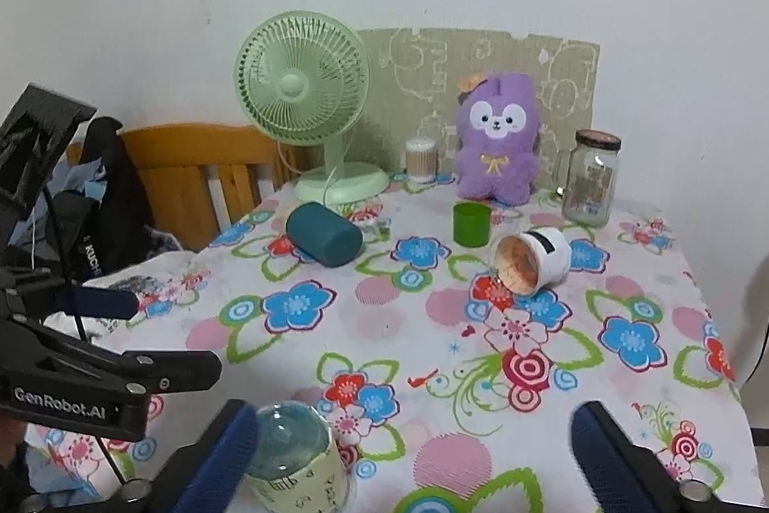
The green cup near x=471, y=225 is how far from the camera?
approx. 524 mm
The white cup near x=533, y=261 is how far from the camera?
approx. 416 mm
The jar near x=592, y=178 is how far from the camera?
approx. 549 mm
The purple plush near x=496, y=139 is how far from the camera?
approx. 606 mm
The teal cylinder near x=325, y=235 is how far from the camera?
approx. 487 mm
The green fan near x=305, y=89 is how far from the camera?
approx. 519 mm
